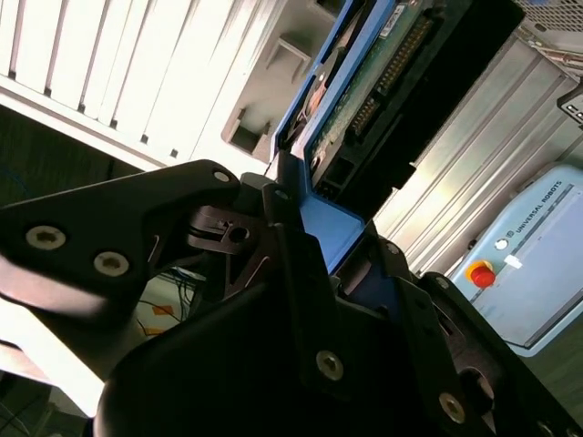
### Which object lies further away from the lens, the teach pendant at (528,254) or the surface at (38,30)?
The teach pendant at (528,254).

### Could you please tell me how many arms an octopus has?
An octopus has eight arms.

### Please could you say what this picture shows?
It shows a black robotic gripper by a blue and black piece of equipment with exposed electronics, above ridged metal surfaces, with a robot control panel off to the right.

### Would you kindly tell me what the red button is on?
The red button is on the light-blue control panel at the right.

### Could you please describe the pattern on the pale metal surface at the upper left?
It has a pattern of parallel lines or grooves running across it.

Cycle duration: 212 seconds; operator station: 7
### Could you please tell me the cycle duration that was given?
The cycle duration given was 212 seconds.

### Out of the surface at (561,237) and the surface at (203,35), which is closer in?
The surface at (203,35).

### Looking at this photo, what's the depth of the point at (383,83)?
11.5 centimetres.

